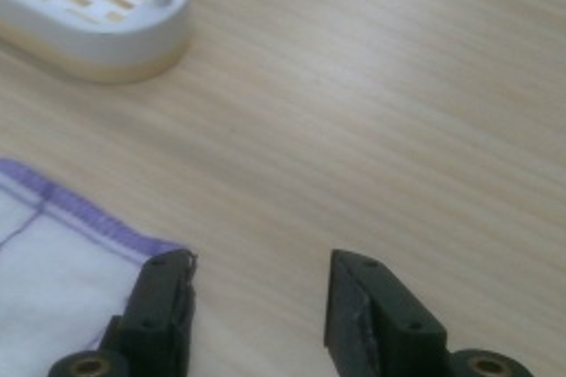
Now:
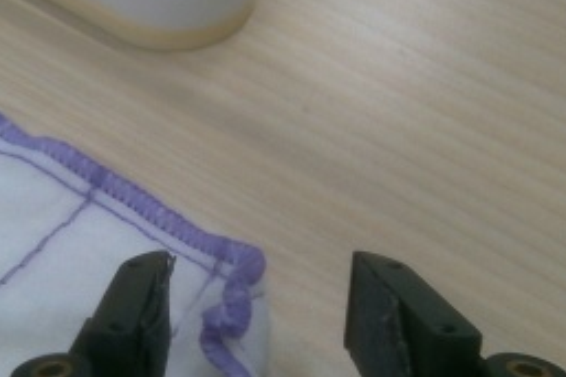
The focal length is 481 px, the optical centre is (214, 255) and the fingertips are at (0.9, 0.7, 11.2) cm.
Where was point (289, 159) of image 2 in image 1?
[217, 173]
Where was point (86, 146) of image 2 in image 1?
[38, 166]
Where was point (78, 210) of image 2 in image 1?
[30, 219]
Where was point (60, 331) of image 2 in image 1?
[13, 321]
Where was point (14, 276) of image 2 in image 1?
out of view
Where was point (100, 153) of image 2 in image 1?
[50, 171]
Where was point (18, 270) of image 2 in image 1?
out of view
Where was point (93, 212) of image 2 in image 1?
[44, 221]
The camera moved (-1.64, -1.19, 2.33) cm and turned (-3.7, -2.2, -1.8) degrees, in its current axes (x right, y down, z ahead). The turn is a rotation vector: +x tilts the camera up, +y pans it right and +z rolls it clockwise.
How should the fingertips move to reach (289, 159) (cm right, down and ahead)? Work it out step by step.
Same point in image 1: (217, 173)
Lens distortion: small
Without the rotation = (217, 173) rotated by (3.7, 2.2, 1.8) degrees = (239, 141)
Disparity in x = 239 - 289 = -50 px
Pixels from centre = 239 - 214 = 25 px
Depth = (focal length × move right - pixels from centre × move ahead) / disparity = (481 × (-1.64) - 25 × 2.33) / (-50) = (-788.84 - 58.25) / (-50) = -847.09 / (-50) = 16.9 cm
Right of the camera = (x - centre x) × depth / focal length = (289 - 214) × 16.9 / 481 = 2.6 cm
Down from the camera = (y - centre y) × depth / focal length = (159 - 255) × 16.9 / 481 = -3.4 cm
From the fingertips = (right, down, depth) - fingertips = (2.6, -3.4, 16.9) - (0.9, 0.7, 11.2) = (1.7, -4.1, 5.7) cm
Between the fingers? no
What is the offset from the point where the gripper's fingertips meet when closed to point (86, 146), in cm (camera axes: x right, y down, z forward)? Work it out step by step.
Same point in image 1: (38, 166)
Lens distortion: small, but there's too little parallax to triangulate reliably
Depth ≈ 15.8 cm
Right of the camera = (x - centre x) × depth / focal length = (86 - 214) × 15.8 / 481 = -4.2 cm
Down from the camera = (y - centre y) × depth / focal length = (146 - 255) × 15.8 / 481 = -3.6 cm
From the fingertips = (right, down, depth) - fingertips = (-4.2, -3.6, 15.8) - (0.9, 0.7, 11.2) = (-5.1, -4.3, 4.6) cm
Between the fingers? no
